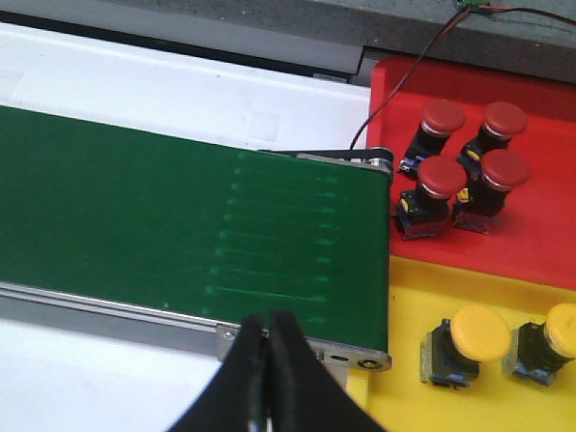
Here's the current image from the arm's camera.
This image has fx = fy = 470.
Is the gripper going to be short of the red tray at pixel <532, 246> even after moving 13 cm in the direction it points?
Yes
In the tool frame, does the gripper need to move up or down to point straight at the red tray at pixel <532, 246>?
Down
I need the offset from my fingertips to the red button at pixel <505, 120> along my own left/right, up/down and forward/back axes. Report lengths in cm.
20.2 cm right; 0.7 cm up; 31.9 cm forward
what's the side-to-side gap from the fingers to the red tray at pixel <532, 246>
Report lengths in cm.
23.6 cm right
